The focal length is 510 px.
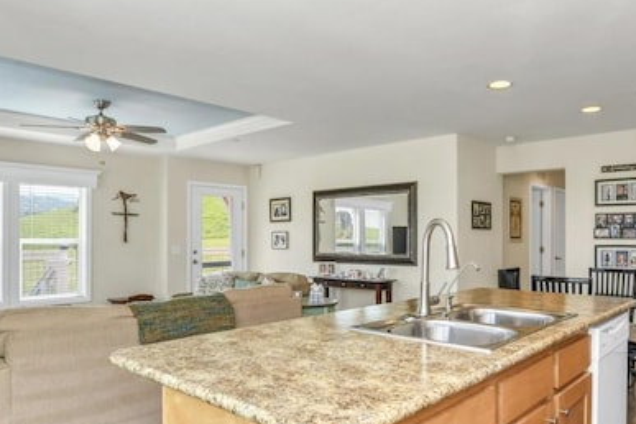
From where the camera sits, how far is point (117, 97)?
4.90m

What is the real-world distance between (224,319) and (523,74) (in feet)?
8.42

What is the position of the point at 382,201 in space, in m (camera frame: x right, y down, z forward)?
(0.79, -0.12, 6.12)

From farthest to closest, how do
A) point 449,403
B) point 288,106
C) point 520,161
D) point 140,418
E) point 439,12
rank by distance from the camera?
point 520,161, point 288,106, point 140,418, point 439,12, point 449,403

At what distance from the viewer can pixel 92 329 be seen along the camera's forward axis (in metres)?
2.77

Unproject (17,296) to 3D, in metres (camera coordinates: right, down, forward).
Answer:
(-3.45, 0.99, 6.12)

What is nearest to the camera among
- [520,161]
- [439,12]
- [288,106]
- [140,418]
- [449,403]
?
[449,403]

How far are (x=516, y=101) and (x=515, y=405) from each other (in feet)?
10.2

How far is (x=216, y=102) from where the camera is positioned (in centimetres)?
431

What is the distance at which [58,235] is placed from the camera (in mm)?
6483

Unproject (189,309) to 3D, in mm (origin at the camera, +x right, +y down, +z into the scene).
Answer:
(-758, 591, 3094)

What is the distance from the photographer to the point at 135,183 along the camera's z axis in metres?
7.12

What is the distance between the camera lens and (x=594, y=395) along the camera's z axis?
6.89 ft

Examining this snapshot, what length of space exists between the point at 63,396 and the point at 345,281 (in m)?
3.80

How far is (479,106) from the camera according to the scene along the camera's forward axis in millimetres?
4241

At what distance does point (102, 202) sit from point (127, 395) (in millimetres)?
4431

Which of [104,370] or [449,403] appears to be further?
[104,370]

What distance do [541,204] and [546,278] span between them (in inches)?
138

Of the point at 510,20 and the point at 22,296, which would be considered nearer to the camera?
the point at 510,20

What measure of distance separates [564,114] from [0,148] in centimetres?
597

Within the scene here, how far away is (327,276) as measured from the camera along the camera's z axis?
643 cm

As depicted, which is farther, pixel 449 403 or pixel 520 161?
pixel 520 161

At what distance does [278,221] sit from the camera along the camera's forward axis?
7.61 metres
